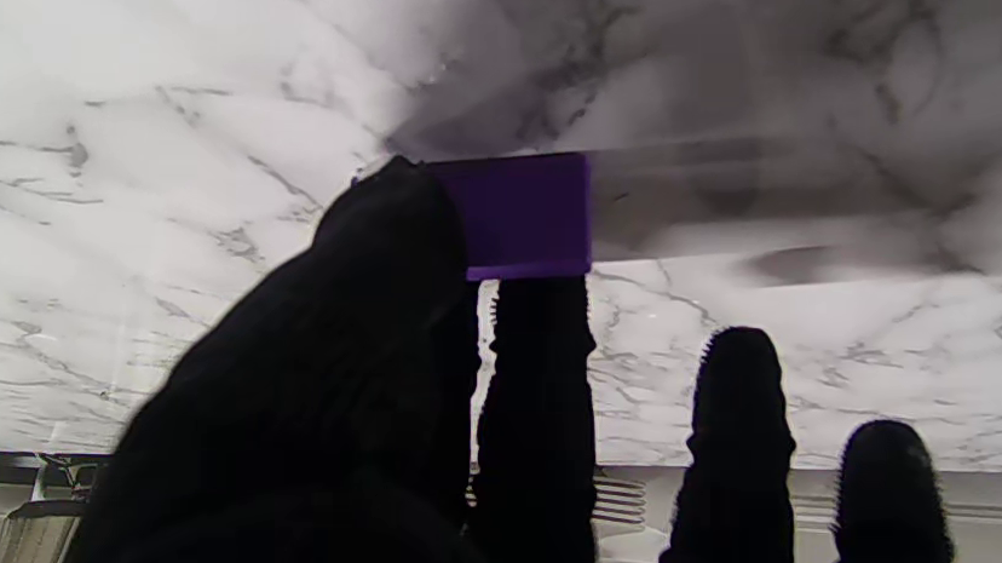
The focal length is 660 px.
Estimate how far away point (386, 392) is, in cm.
6.8
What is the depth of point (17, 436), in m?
0.51
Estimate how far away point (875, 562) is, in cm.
12.1
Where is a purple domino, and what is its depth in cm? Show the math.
Location: (524, 214)
Edge pixels: (506, 158), (515, 279)
Size in pixels = sqrt((515 - 506)^2 + (279 - 158)^2) = 121 px
True size ≈ 2.1 cm
Distance from the camera = focal length * true size / size in pixels = 660 * 2.1 / 121 = 11.5 cm
